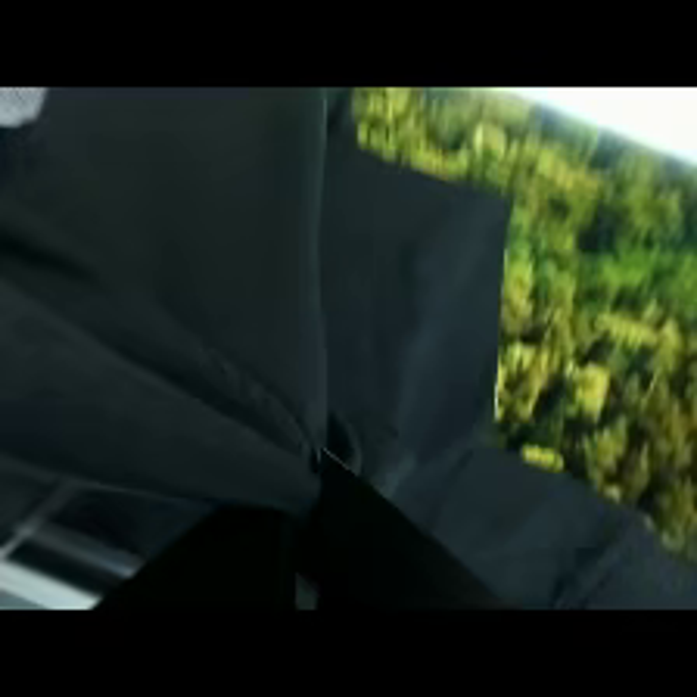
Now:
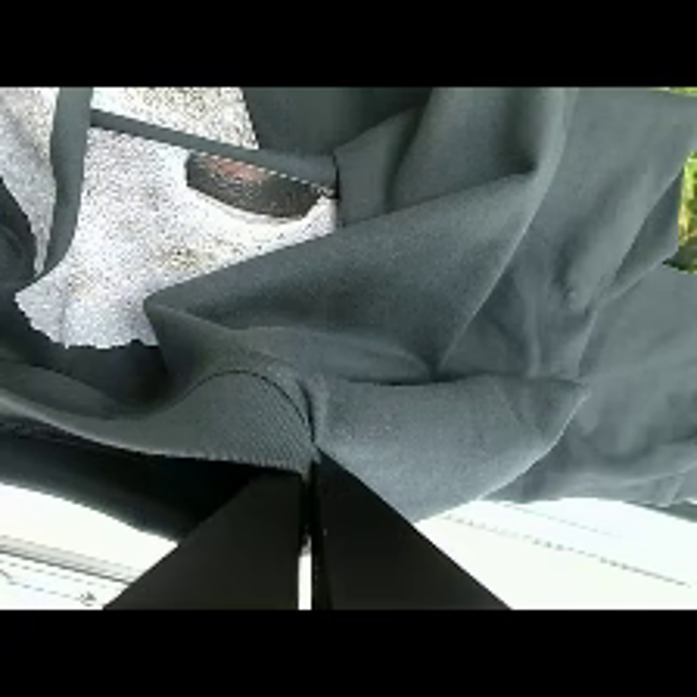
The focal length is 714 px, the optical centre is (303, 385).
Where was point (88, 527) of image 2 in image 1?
out of view
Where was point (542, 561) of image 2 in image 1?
out of view
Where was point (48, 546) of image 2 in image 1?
out of view
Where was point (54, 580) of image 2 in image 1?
out of view
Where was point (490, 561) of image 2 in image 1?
out of view
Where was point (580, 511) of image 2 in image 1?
out of view
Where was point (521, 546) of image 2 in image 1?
out of view
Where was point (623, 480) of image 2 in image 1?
out of view
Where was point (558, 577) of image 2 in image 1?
out of view
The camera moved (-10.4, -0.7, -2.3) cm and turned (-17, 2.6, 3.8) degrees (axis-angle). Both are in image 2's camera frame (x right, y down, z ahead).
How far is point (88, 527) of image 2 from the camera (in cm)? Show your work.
In image 1: out of view, so can't triangulate
Depth by eye ≈ 37.8 cm
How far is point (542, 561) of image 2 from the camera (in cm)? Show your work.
In image 1: out of view, so can't triangulate
Depth by eye ≈ 41.2 cm
